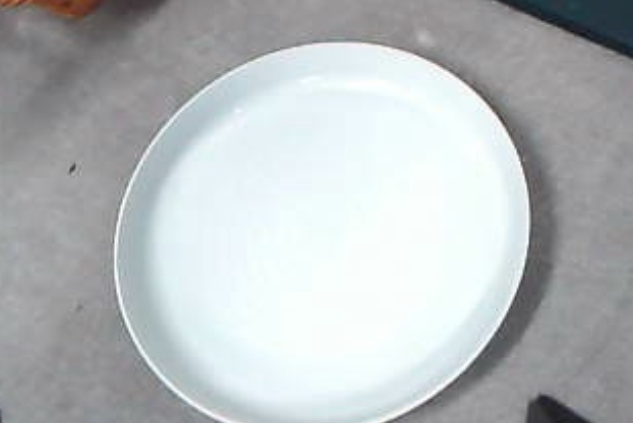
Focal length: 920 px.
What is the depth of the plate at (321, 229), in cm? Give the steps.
Actual size ≈ 18.5 cm
Edges: (115, 240), (527, 240)
Size in pixels = 527 − 115 = 412 px
Depth = focal length × actual size ÷ size in pixels = 920 × 18.5 ÷ 412 = 41.3 cm
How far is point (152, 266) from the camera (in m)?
0.43
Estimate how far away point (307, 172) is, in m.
0.43
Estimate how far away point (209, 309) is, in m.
0.41
